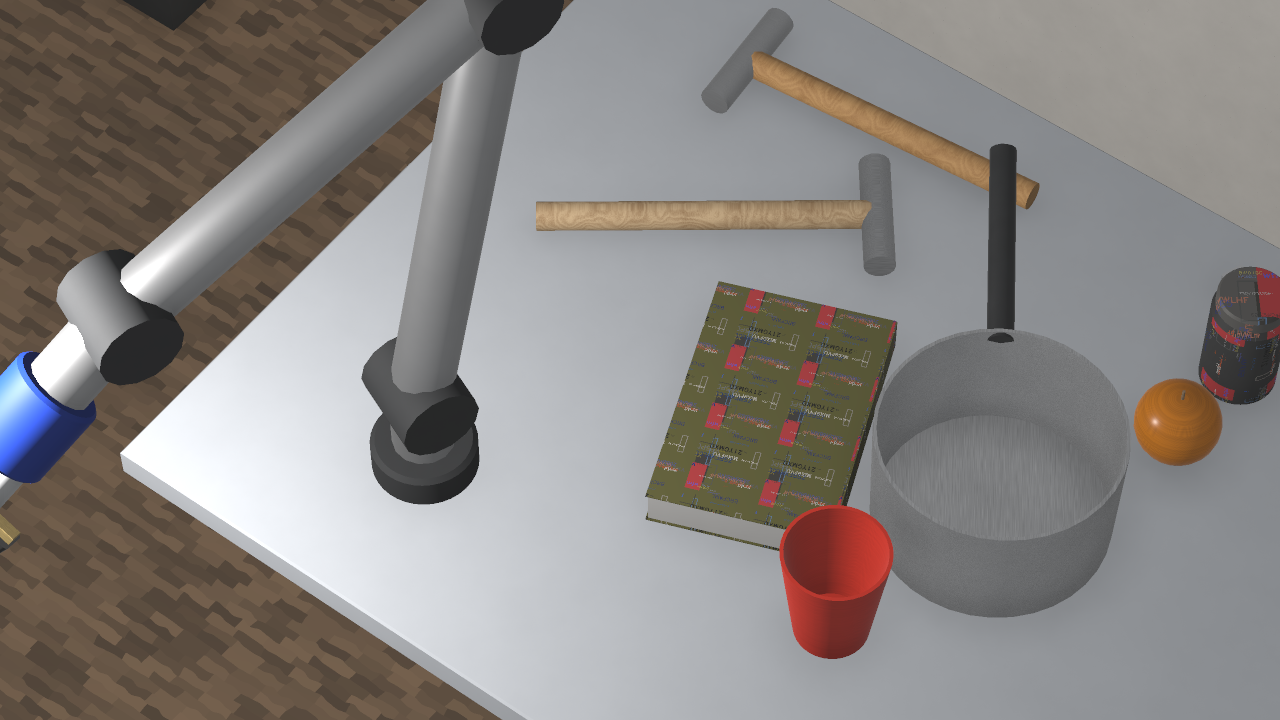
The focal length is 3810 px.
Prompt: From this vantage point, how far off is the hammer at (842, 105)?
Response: approximately 10.7 ft

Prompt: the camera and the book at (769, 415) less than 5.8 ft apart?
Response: no

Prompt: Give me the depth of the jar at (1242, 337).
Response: approximately 9.9 ft

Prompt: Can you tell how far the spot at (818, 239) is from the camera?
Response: approximately 10.5 ft

